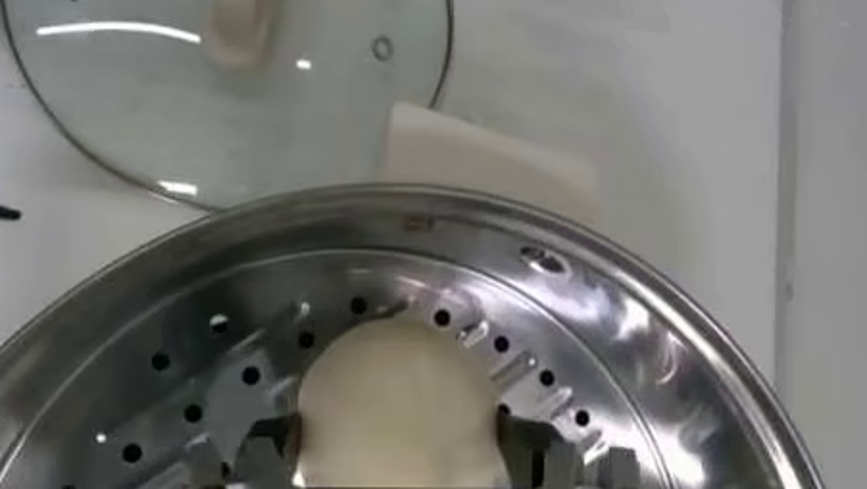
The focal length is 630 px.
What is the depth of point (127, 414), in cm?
22.4
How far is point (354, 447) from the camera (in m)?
0.225
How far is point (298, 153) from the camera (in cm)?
39.9
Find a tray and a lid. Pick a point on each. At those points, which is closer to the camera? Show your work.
Tray: at (135, 480), depth ≈ 22.5 cm
Lid: at (135, 56), depth ≈ 38.8 cm
Depths: 22.5 < 38.8
Answer: tray
